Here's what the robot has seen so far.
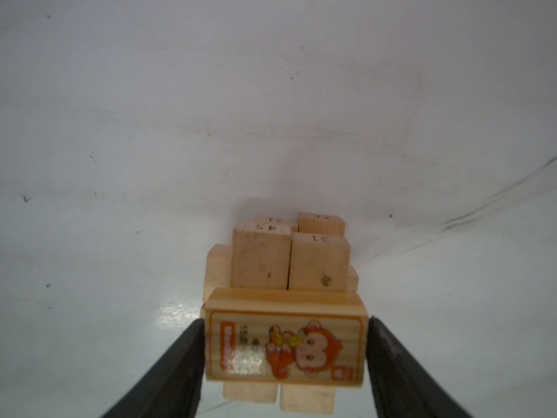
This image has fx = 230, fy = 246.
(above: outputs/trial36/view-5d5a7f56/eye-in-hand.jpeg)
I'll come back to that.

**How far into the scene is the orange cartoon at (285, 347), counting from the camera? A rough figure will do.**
89mm

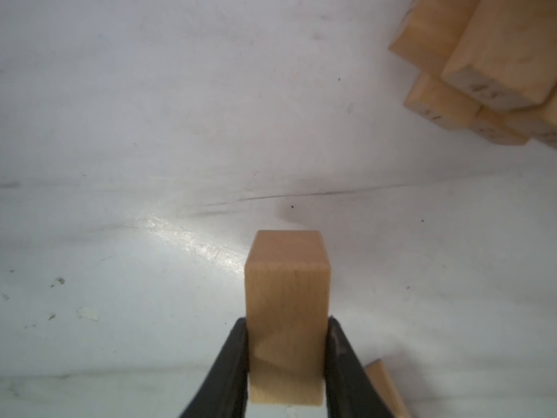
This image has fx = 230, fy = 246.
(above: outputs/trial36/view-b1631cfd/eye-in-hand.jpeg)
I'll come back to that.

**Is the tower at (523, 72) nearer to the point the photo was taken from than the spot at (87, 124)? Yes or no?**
yes

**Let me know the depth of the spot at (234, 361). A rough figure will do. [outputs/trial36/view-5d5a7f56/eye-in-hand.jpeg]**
91mm

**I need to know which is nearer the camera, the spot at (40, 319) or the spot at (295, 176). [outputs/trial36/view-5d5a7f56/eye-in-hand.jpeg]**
the spot at (295, 176)

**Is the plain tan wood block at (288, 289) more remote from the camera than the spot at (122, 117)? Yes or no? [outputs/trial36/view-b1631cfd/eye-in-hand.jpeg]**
no

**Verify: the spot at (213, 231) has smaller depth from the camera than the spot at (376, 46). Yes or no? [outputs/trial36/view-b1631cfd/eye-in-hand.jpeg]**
no

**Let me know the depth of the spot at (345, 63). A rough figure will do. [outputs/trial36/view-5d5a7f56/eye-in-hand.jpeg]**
124mm

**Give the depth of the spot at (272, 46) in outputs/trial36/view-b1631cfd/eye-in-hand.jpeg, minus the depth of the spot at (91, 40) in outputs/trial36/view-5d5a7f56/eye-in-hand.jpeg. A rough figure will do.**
-25mm

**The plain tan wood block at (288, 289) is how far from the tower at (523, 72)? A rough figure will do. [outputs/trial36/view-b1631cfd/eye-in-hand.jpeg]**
92mm

